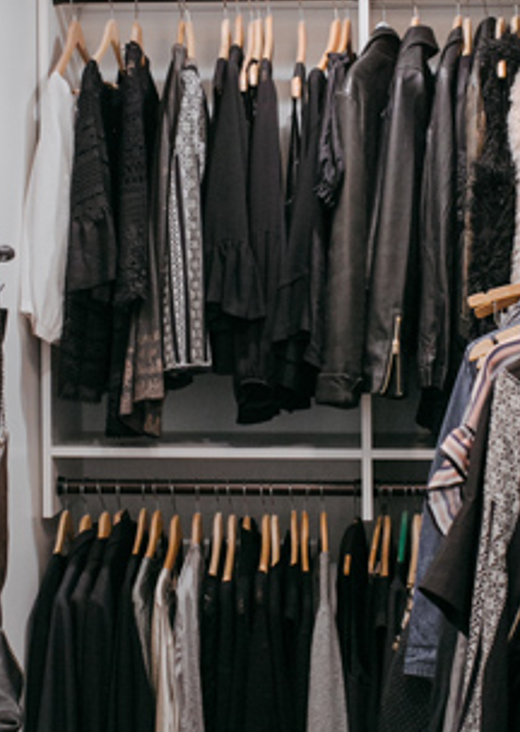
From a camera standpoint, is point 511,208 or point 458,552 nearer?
point 458,552

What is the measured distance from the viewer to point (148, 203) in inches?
100

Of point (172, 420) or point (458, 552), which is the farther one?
point (172, 420)

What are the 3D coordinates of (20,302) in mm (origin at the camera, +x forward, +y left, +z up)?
(2513, 479, 125)

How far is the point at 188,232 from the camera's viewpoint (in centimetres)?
250

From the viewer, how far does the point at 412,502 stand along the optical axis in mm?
2870

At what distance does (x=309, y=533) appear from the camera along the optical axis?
287 centimetres

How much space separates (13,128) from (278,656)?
1167 mm

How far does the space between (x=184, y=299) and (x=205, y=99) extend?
443mm

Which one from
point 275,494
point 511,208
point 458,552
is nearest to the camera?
point 458,552

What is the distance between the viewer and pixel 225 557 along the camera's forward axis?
259cm

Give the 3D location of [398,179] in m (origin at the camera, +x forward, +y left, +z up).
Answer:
(2.47, -0.27, 0.36)

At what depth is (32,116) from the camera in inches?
104

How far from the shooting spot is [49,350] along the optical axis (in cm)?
263

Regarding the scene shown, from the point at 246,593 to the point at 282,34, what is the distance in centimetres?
131

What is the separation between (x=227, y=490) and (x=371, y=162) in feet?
2.50

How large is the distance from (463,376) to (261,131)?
0.76m

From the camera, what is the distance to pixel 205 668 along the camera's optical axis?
2.47m

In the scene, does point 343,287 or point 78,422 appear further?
point 78,422

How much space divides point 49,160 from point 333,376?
2.33 ft

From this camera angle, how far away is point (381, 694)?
2.43m

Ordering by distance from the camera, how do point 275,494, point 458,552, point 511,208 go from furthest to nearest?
point 275,494 → point 511,208 → point 458,552

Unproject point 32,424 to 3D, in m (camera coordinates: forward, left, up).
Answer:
(2.59, 0.47, -0.12)
